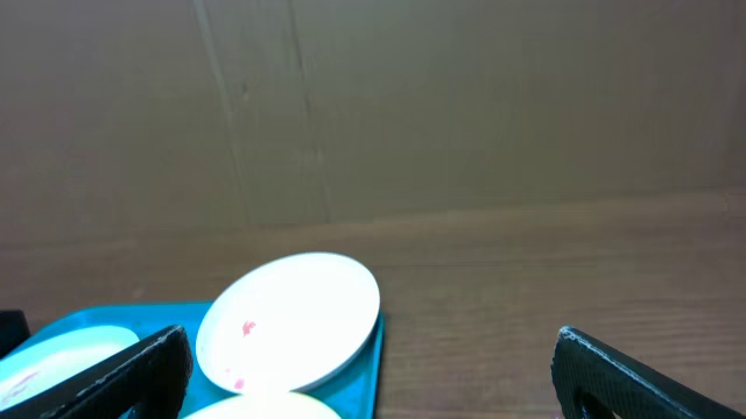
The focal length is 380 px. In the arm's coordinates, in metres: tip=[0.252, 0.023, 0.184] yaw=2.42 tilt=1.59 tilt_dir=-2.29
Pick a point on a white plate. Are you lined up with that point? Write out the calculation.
White plate: at (291, 317)
Where the gripper would land if lowered vertically: below the picture
Gap right in the picture ≈ -0.116 m
Gap up in the picture ≈ 0.256 m
Picture right, in the arm's axes = (cos(yaw), sin(yaw)) = (cos(2.42), sin(2.42)) = (-0.751, 0.661)
Picture up, in the arm's axes = (-sin(yaw), cos(yaw)) = (-0.661, -0.751)
Move = gap right × picture right + gap up × picture up = -0.116 × (-0.751, 0.661) + 0.256 × (-0.661, -0.751) = (-0.082, -0.269) m
New position = tip + move = (0.252, 0.023) + (-0.082, -0.269) = (0.170, -0.246) m
Distance to move = √((-0.082)² + (-0.269)²) = 0.281 m
Lined up (within 0.02 m)? 0.281 ≥ 0.02, so no
